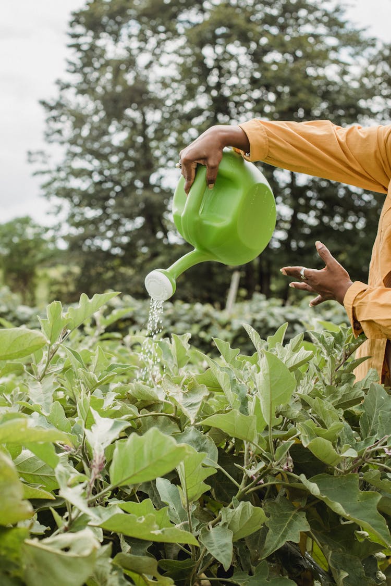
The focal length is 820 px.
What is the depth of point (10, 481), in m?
1.104
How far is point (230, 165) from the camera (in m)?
1.976
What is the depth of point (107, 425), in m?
1.250
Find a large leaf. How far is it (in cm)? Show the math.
Location: (143, 525)
Edge pixels: (93, 520), (194, 537)
Size in pixels = √((194 - 93)² + (537 - 520)²) = 102 px
Actual size ≈ 15.1 cm
Distance = focal length × actual size / size in pixels = 820 × 15.1 / 102 = 121.4 cm
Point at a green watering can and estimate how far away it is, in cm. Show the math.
Location: (218, 221)
Edge pixels: (153, 298), (259, 172)
Size in pixels = √((259 - 153)² + (298 - 172)²) = 165 px
Actual size ≈ 40.4 cm
Distance = focal length × actual size / size in pixels = 820 × 40.4 / 165 = 200.8 cm
